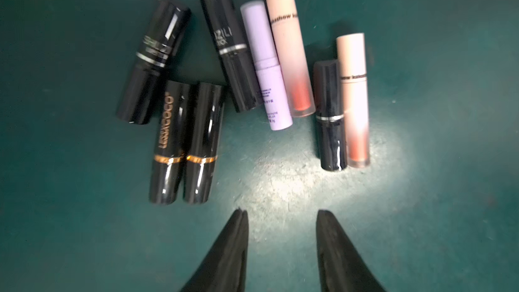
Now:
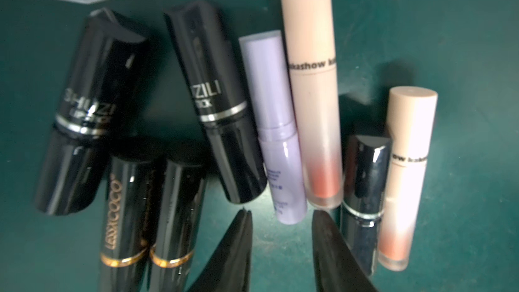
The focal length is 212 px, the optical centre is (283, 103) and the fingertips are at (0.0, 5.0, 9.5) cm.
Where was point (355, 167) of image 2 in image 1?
[319, 83]
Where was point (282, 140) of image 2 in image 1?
[270, 67]
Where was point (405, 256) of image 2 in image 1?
[367, 155]
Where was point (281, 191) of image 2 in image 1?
[272, 104]
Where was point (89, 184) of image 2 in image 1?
[152, 101]
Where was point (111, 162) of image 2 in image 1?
[166, 84]
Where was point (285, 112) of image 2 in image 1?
[270, 49]
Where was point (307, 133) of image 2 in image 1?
[285, 62]
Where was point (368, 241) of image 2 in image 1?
[336, 140]
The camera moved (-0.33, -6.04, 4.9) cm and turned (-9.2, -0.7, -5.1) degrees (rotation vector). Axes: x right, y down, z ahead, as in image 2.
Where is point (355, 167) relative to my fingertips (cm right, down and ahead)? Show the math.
In image 1: (319, 83)
Lens distortion: small
With the camera's turn undone = (319, 83) rotated by (9.2, 0.7, 5.1) degrees = (326, 51)
Shift in y = 51 − 167 = -116 px
Pixels from centre = 51 − 103 = -52 px
Depth = (focal length × move down − pixels from centre × move ahead) / shift = (212 × (-6.04) − (-52) × 4.9) / (-116) = (-1280.48 − (-254.8)) / (-116) = -1025.68 / (-116) = 8.8 cm
Right of the camera ≈ 3.0 cm
Down from the camera ≈ 2.5 cm
Offset = (right, down, depth) − fingertips = (3.0, 2.5, 8.8) − (0.0, 5.0, 9.5) = (3.0, -2.5, -0.7) cm
Would the fingertips close on that exact spot? no
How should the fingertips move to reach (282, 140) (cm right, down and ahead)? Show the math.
In image 1: (270, 67)
Lens distortion: small
With the camera's turn undone = (270, 67) rotated by (9.2, 0.7, 5.1) degrees = (277, 30)
Shift in y = 30 − 140 = -110 px
Pixels from centre = 30 − 103 = -73 px
Depth = (focal length × move down − pixels from centre × move ahead) / shift = (212 × (-6.04) − (-73) × 4.9) / (-110) = (-1280.48 − (-357.7)) / (-110) = -922.78 / (-110) = 8.4 cm
Right of the camera = (x − centre x) × depth / focal length = (282 − 283) × 8.4 / 212 = 0.0 cm
Down from the camera = (y − centre y) × depth / focal length = (140 − 103) × 8.4 / 212 = 1.5 cm
Offset = (right, down, depth) − fingertips = (0.0, 1.5, 8.4) − (0.0, 5.0, 9.5) = (0.0, -3.5, -1.1) cm
Would the fingertips close on that exact spot? no
